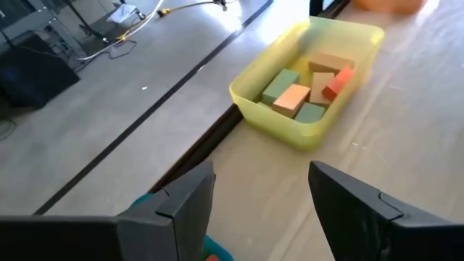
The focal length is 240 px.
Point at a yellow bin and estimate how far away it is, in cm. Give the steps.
Location: (344, 39)
Endpoints: (263, 130), (341, 21)
Span in pixels = sqrt((341 - 263)^2 + (130 - 21)^2) = 134 px
Actual span: about 19.1 cm
Depth = focal length * actual span / span in pixels = 240 * 19.1 / 134 = 34.2 cm
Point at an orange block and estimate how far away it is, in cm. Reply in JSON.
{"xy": [287, 104], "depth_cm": 30.9}
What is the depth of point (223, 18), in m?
2.32
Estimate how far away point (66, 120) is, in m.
1.94
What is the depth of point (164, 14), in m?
2.69
